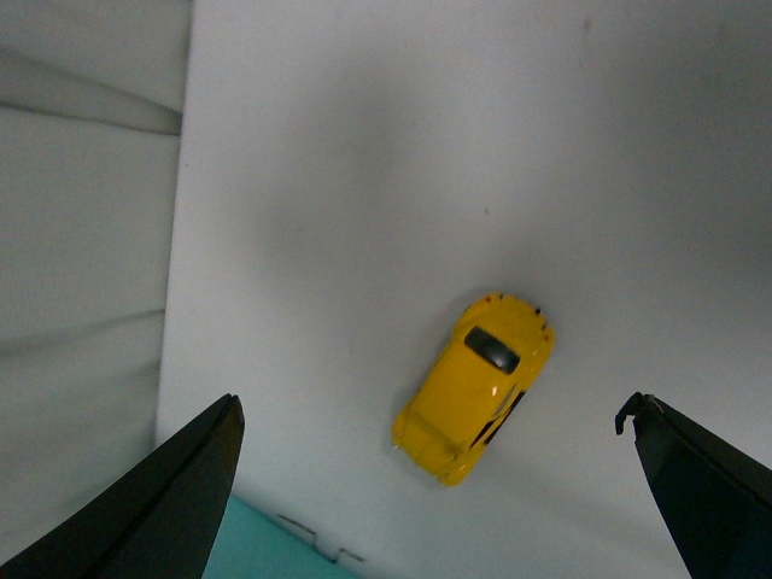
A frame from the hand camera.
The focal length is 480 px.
> How wide do my fingers need to spread to hold the small glossy yellow beetle toy seen at x=473, y=389? Measure in inches.
The small glossy yellow beetle toy seen at x=473, y=389 has a width of 1.7 in.
> For this image, determine the depth of the small glossy yellow beetle toy seen at x=473, y=389. Measure in inches.
In camera coordinates, the small glossy yellow beetle toy seen at x=473, y=389 has a depth of 8.5 in.
> What's the physical length of the small glossy yellow beetle toy seen at x=473, y=389? Measure in inches.
The span of the small glossy yellow beetle toy seen at x=473, y=389 along its longest direction is 4.0 in.
